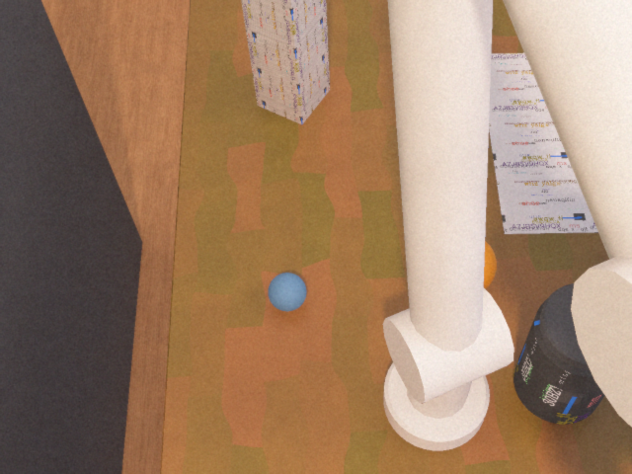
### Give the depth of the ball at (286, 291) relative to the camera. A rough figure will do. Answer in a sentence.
The depth is 0.86 m.

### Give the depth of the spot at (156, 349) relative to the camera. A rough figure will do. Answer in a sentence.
The depth is 1.86 m.

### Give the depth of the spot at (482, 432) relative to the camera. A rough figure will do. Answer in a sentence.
The depth is 0.81 m.

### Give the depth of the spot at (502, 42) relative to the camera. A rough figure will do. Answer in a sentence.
The depth is 1.11 m.

